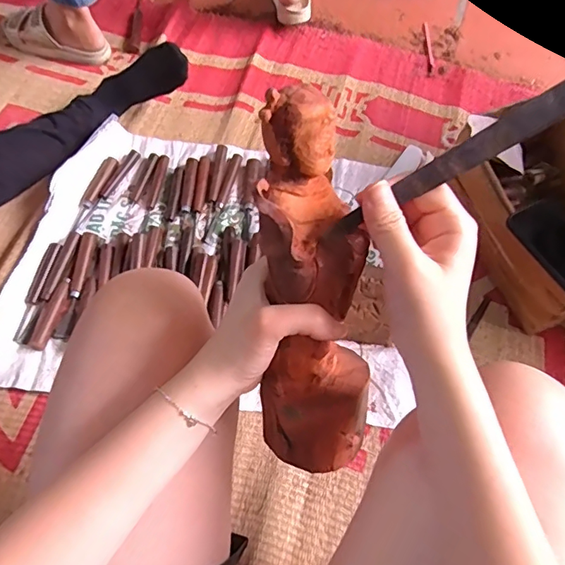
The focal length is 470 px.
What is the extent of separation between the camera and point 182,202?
0.81 metres

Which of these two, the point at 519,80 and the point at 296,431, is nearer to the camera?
the point at 296,431

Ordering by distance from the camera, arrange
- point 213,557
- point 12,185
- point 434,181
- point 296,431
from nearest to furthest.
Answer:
point 434,181, point 296,431, point 213,557, point 12,185

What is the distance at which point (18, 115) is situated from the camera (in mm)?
899

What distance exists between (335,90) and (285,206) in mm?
775

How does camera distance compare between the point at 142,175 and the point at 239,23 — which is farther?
the point at 239,23

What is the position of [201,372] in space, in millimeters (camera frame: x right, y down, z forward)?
(-52, 59, 306)

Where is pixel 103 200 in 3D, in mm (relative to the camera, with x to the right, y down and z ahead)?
(-309, -142, 814)

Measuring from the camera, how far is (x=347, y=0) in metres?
1.10

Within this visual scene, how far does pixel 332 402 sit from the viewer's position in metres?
0.33

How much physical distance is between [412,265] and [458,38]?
1.00 meters

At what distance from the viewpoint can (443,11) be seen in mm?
1085

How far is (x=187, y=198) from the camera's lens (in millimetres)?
815

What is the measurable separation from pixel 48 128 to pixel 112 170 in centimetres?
12.0

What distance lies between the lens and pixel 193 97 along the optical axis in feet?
3.08

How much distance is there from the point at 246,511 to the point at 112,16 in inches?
40.30

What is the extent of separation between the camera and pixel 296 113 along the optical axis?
0.26 meters

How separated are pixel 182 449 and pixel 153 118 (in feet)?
2.46

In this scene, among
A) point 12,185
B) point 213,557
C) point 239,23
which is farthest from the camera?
point 239,23

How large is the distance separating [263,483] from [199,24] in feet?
3.08

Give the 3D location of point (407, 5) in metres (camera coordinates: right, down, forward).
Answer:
(0.293, -0.648, 1.099)

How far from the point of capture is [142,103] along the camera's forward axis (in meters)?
0.91

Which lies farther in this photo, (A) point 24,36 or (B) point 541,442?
(A) point 24,36
